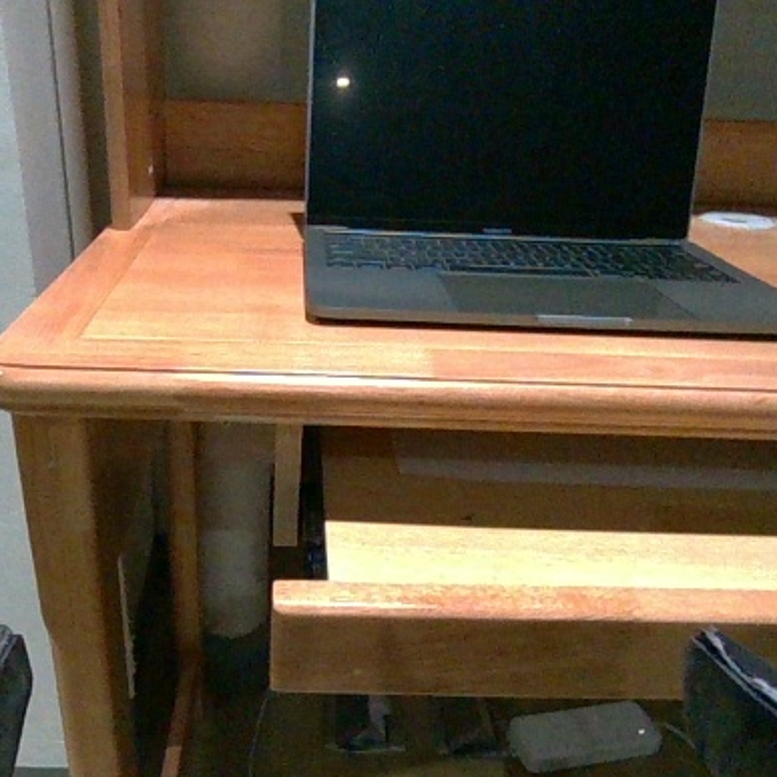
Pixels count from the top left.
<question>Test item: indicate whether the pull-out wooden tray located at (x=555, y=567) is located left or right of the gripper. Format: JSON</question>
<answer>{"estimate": "right"}</answer>
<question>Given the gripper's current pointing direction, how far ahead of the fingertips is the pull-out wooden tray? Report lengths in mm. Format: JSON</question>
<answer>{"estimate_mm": 240}</answer>
